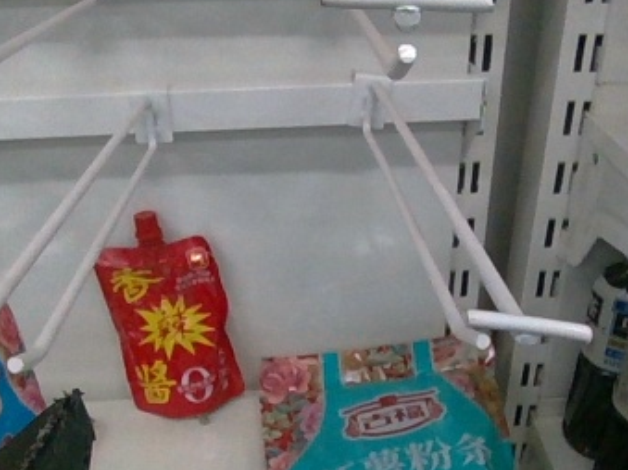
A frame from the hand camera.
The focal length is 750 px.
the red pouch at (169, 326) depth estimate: 58.8 centimetres.
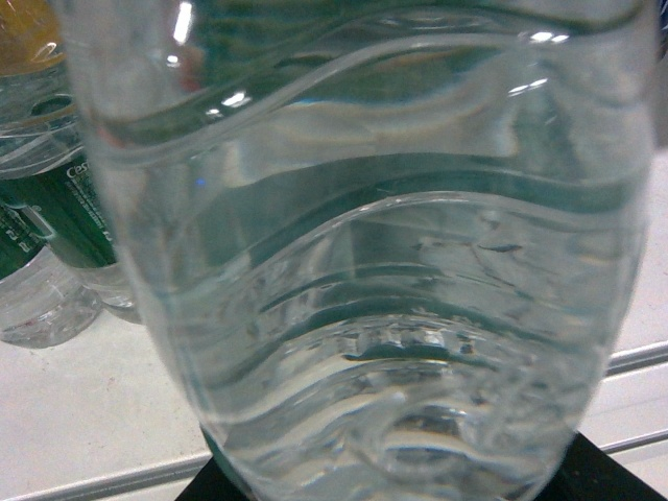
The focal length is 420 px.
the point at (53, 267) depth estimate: 20.6 centimetres.
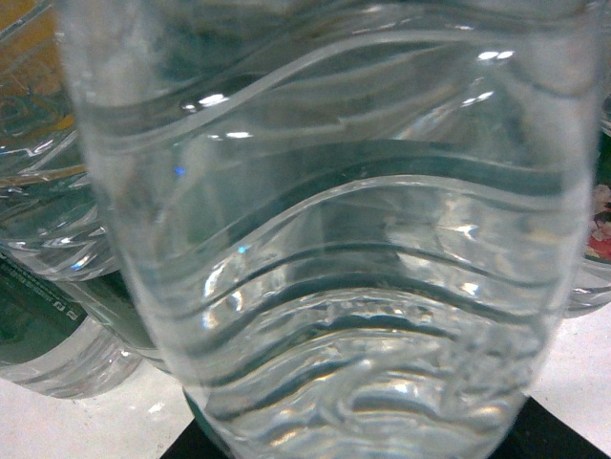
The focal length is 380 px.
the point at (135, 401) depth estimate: 21.8 centimetres.
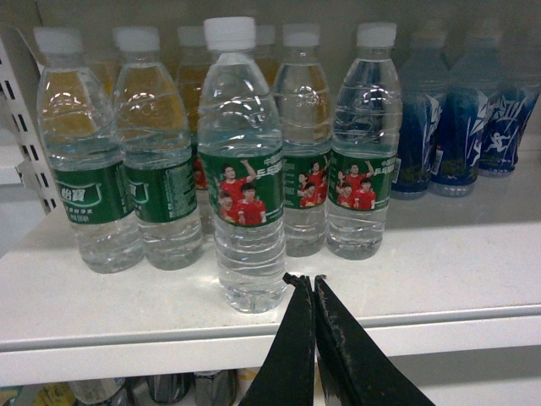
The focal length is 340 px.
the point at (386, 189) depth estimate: 33.1 centimetres.
